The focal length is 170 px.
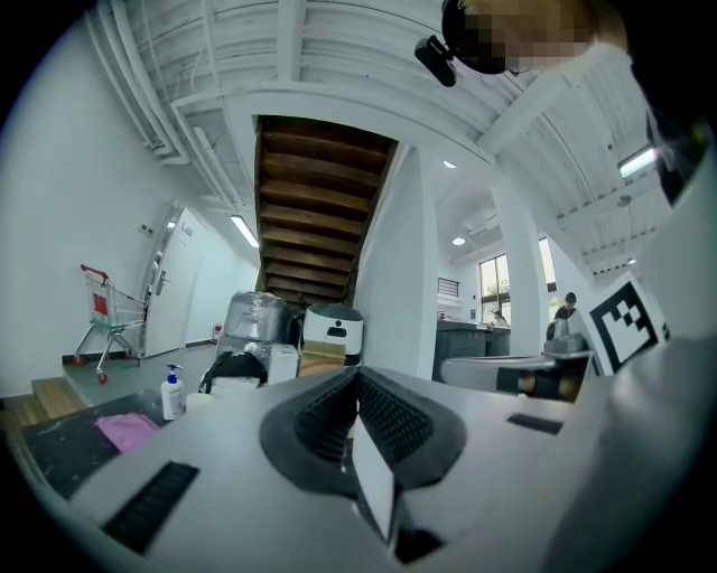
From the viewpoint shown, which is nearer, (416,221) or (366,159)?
(416,221)

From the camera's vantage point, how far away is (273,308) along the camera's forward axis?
4.677ft

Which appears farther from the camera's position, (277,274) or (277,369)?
(277,274)

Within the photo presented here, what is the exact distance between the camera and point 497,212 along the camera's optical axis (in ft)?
4.049

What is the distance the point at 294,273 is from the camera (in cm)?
225.7

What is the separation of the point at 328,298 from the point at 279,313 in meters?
1.144

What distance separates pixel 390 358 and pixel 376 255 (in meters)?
1.120

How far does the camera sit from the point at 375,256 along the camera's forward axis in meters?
1.846

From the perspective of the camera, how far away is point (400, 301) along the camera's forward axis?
1.091 m

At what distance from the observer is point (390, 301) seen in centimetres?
125.9

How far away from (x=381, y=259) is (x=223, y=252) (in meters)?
3.210

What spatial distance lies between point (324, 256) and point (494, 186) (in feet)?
6.892

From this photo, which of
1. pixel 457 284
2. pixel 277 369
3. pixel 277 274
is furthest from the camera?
pixel 457 284

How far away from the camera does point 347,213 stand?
1.763 m

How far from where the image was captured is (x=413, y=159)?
3.863 ft

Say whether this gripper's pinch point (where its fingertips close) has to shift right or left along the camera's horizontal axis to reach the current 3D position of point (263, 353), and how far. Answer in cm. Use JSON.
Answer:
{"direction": "left", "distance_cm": 79.5}

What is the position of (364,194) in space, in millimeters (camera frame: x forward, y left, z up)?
(1632, -69, 956)

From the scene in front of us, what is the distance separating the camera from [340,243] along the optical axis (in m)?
2.012

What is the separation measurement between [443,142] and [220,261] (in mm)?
3913

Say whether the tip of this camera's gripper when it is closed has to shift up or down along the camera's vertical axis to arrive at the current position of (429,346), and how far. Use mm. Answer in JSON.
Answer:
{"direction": "down", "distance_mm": 259}

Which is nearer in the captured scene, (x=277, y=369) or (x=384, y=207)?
(x=277, y=369)

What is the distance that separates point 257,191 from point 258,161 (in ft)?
0.992

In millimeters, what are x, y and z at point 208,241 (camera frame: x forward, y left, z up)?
(2332, 2605, 777)

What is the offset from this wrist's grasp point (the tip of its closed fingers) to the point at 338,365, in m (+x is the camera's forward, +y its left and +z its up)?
(1.012, 0.143, -0.514)

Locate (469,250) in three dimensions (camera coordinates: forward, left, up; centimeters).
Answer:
(672.9, -505.3, 160.3)

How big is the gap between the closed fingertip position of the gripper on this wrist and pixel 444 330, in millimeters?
1060

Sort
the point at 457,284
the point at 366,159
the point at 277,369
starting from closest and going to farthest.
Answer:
the point at 277,369, the point at 366,159, the point at 457,284
